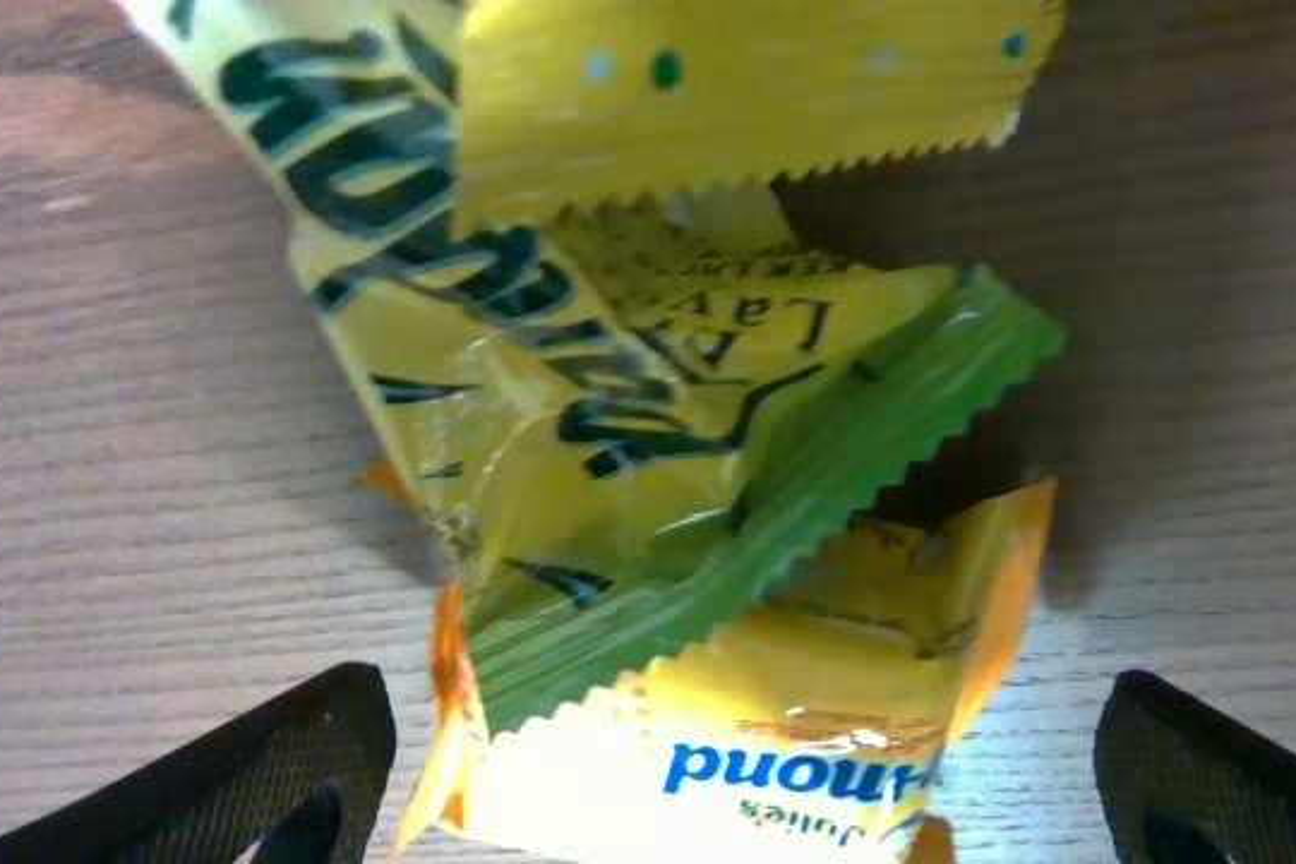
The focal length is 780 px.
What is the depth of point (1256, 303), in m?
0.089
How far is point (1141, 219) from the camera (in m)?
0.087
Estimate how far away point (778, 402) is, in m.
0.061
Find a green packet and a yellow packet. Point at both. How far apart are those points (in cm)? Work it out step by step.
Green packet: at (654, 385), depth ~ 5.4 cm
Yellow packet: at (750, 754), depth ~ 8.5 cm
Offset across the image ~ 3.9 cm
Depth offset = 8.5 - 5.4 = 3.1 cm
Straight-line distance = sqrt(offset across the image**2 + depth offset**2) = sqrt(3.9**2 + 3.1**2) = 5.0 cm
